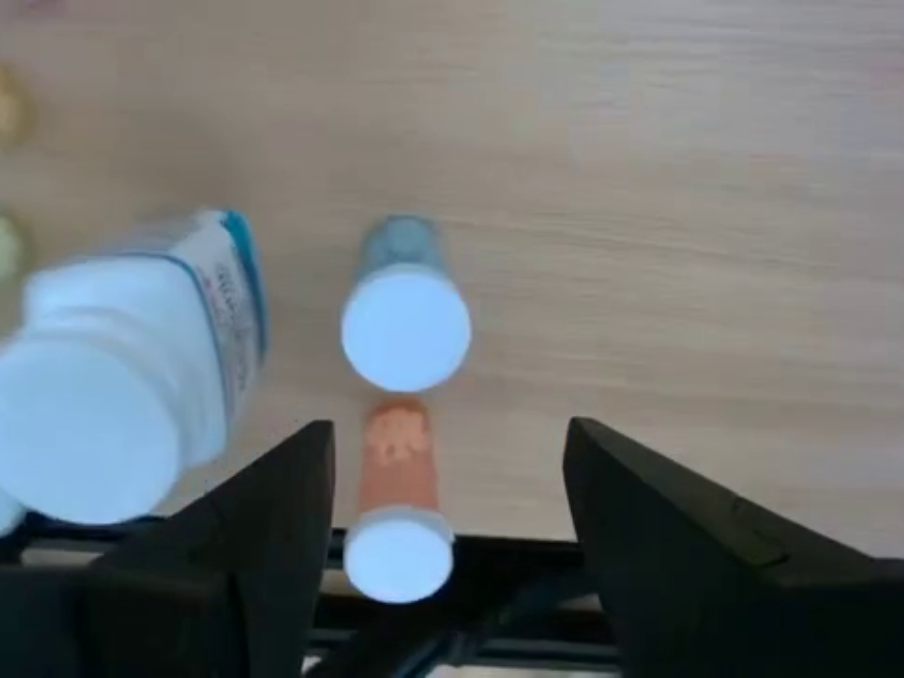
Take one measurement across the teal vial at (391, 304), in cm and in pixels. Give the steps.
True size ≈ 2.5 cm
Opposite edges: (345, 304), (466, 304)
Size in the image = 466 − 345 = 121 px
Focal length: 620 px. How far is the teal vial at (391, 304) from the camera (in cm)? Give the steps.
Depth = focal length × true size / size in the image = 620 × 2.5 / 121 = 12.8 cm
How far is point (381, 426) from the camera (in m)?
0.195
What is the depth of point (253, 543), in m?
0.064
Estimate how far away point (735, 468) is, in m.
0.212
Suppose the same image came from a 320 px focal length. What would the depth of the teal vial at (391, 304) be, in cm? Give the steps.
Depth = focal length × true size / size in the image = 320 × 2.5 / 121 = 6.6 cm
